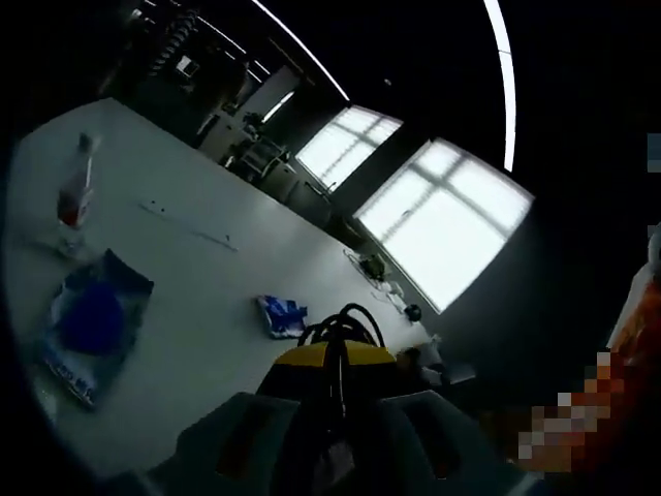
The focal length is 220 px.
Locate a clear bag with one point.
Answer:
[93, 322]

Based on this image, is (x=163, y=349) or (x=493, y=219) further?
(x=493, y=219)

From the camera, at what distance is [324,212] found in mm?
1746

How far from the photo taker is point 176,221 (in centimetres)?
39.4

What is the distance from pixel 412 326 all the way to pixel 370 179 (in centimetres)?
232.7

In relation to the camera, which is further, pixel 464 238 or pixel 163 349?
pixel 464 238

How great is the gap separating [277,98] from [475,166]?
481.9 centimetres

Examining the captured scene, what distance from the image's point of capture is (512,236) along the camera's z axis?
1.797m

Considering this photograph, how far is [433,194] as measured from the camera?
8.363 feet

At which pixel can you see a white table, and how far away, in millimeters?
(207, 269), 387 millimeters

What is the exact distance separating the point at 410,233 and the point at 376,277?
3.863 feet

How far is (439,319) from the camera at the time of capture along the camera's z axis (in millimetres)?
1980

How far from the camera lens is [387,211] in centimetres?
285.2

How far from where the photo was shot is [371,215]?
297.0 cm

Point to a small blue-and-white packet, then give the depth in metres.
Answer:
[281,314], 0.433 metres

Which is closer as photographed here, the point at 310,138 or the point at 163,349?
the point at 163,349

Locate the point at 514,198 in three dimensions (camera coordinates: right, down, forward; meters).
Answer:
(2.113, -0.547, 1.898)

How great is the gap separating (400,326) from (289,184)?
300.1 cm

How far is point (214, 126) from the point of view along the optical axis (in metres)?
2.381

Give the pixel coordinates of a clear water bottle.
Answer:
(74, 196)

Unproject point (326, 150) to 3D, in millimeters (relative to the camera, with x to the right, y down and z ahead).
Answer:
(-193, -1850, 3978)
